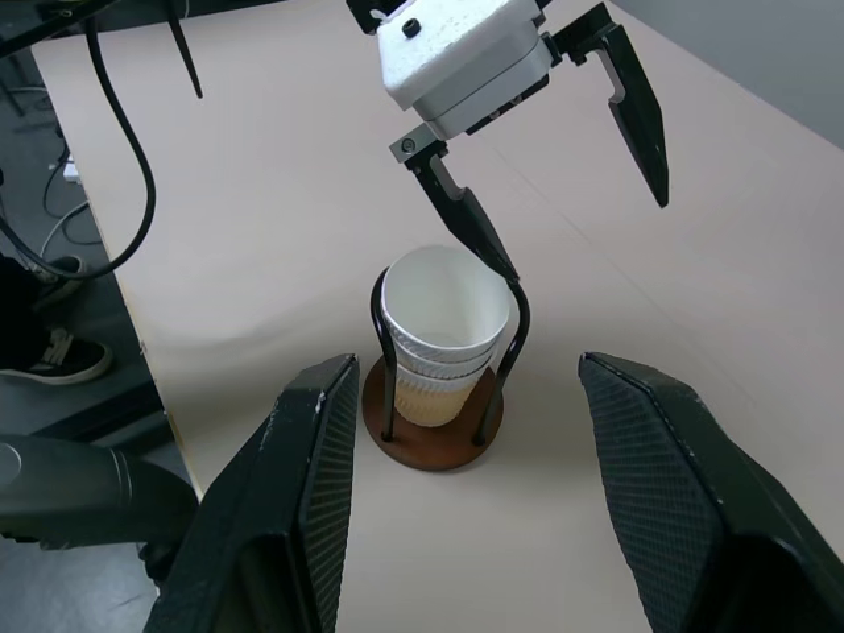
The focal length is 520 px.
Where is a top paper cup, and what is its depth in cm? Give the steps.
Position in the image: (443, 302)
Opposite edges: (383, 303), (509, 303)
Size in pixels = 509 − 383 = 126 px
Physical size ≈ 6.9 cm
Depth = focal length × physical size / size in pixels = 520 × 6.9 / 126 = 28.5 cm
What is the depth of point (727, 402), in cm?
41.2
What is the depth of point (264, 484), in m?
0.064
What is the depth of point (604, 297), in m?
0.462
